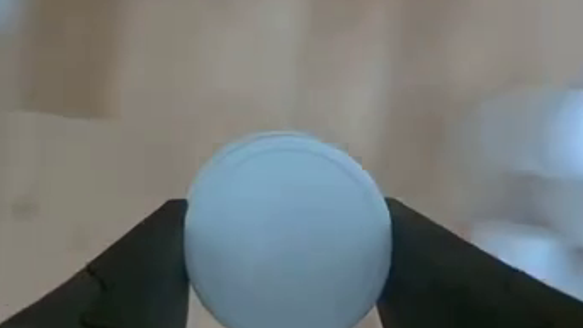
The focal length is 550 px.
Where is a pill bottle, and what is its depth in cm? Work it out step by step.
Location: (288, 238)
Opposite edges: (186, 241), (391, 241)
Apparent size = 391 - 186 = 205 px
Physical size: about 3.4 cm
Distance = focal length * physical size / apparent size = 550 * 3.4 / 205 = 9.1 cm
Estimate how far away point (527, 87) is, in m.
0.29
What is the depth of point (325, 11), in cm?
27.8
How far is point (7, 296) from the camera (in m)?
0.27
